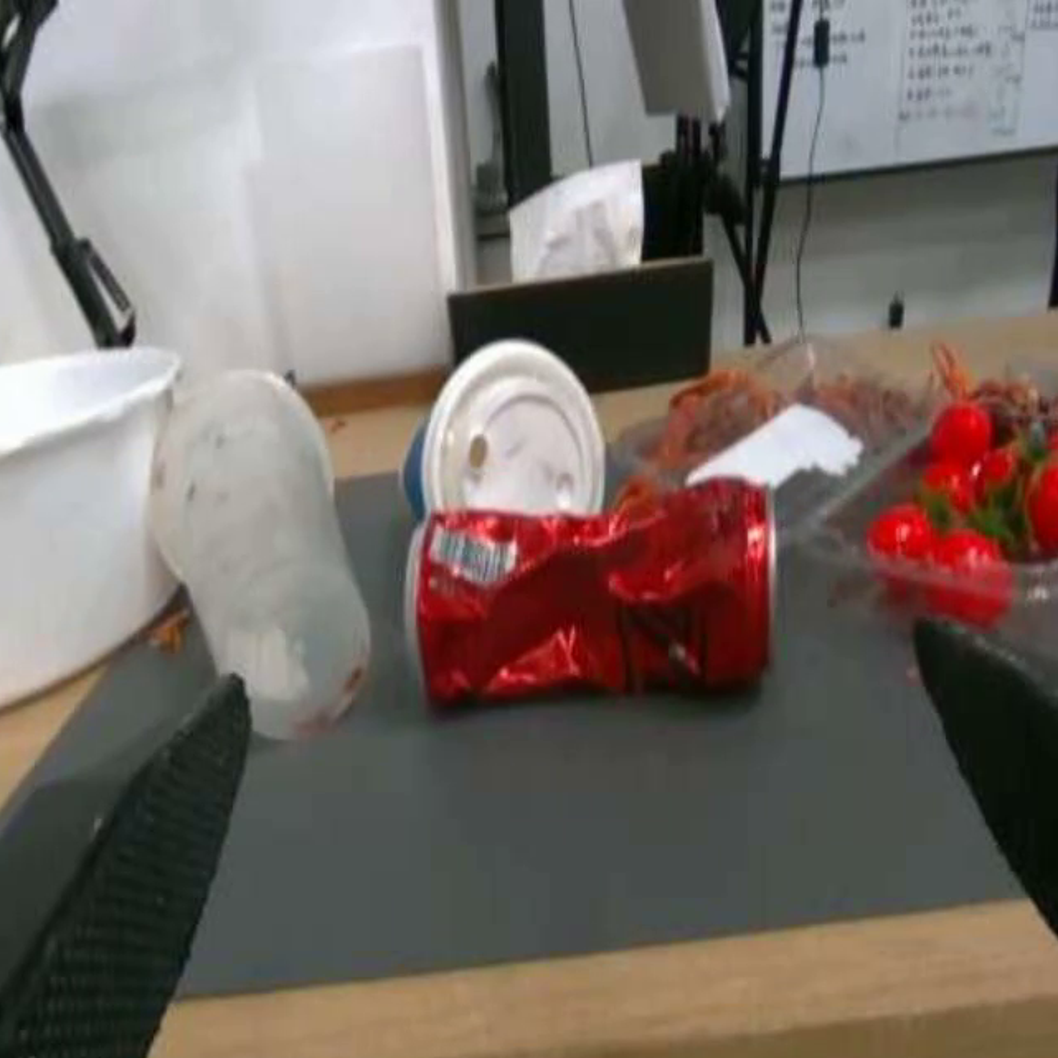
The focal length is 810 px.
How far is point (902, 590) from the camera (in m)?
0.317
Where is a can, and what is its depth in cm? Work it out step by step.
Pixel: (593, 586)
Edge pixels: (417, 602), (769, 585)
Size in the image = √((769 − 417)² + (602 − 585)²) = 352 px
Physical size ≈ 12.4 cm
Distance = focal length × physical size ÷ size in the image = 810 × 12.4 ÷ 352 = 28.5 cm
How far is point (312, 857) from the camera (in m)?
0.259
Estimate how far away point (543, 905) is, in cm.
23.1
